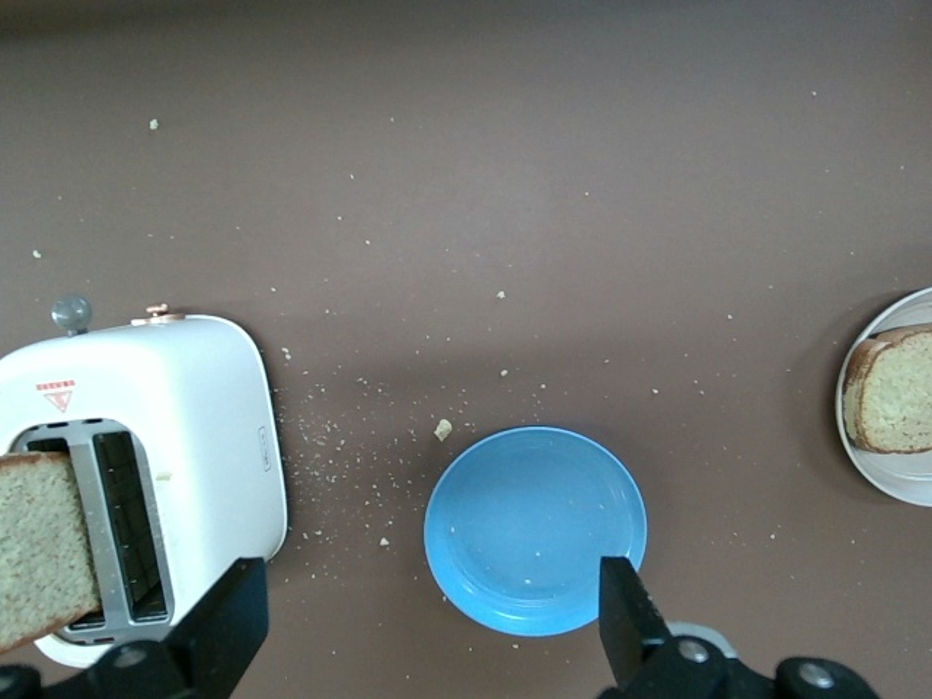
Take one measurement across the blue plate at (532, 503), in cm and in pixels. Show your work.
True span: about 19.8 cm
Opposite edges: (463, 612), (603, 448)
Apparent span = sqrt((603 - 463)^2 + (612 - 448)^2) = 216 px
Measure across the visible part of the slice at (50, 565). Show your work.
True span: about 10.6 cm
Opposite edges: (50, 453), (50, 631)
Apparent span = 631 - 453 = 178 px
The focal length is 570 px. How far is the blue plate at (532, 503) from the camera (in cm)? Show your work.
Depth = focal length * true span / apparent span = 570 * 19.8 / 216 = 52.2 cm
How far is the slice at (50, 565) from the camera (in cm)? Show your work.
Depth = focal length * true span / apparent span = 570 * 10.6 / 178 = 33.9 cm
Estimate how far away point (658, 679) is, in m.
0.095
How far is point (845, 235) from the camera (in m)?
0.487
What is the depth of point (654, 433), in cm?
51.3
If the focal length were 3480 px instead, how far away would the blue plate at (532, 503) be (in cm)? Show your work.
Depth = focal length * true span / apparent span = 3480 * 19.8 / 216 = 319.0 cm
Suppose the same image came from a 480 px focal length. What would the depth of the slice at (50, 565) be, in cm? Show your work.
Depth = focal length * true span / apparent span = 480 * 10.6 / 178 = 28.6 cm
